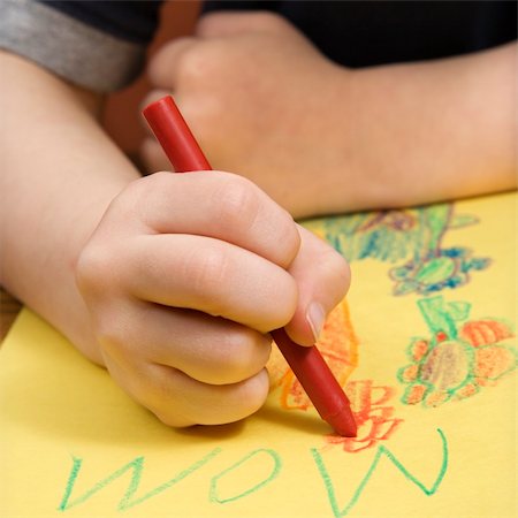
The red crayon has a depth from the camera of twenty-eight centimetres.
A ruler laid along the red crayon would read about nine centimetres.
